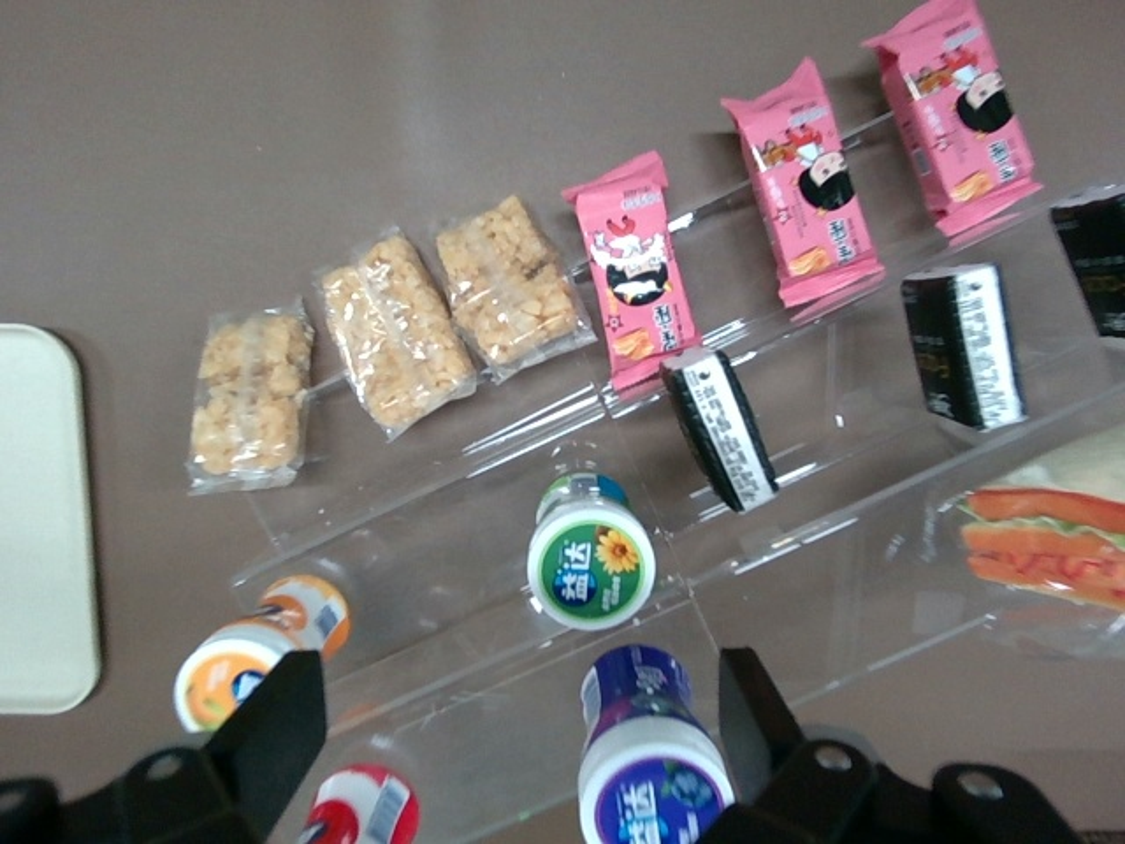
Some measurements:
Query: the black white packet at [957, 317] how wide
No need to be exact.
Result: 5 centimeters
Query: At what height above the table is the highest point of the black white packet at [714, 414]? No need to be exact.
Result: 14 centimeters
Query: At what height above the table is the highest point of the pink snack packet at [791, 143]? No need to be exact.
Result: 7 centimeters
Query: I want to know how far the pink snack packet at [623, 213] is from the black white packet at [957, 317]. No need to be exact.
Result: 17 centimeters
